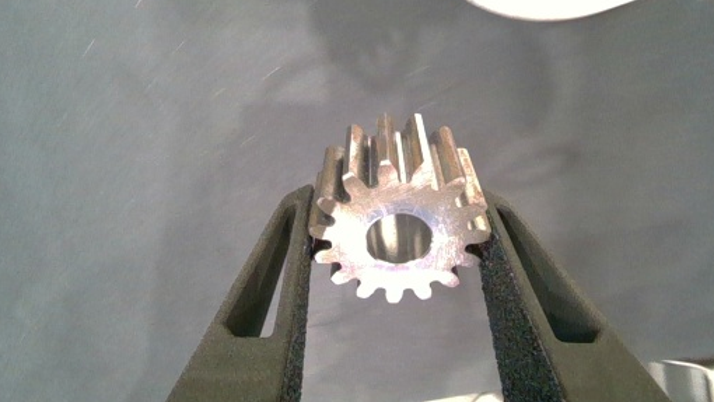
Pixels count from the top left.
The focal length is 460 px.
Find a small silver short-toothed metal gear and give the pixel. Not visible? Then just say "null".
<399, 224>
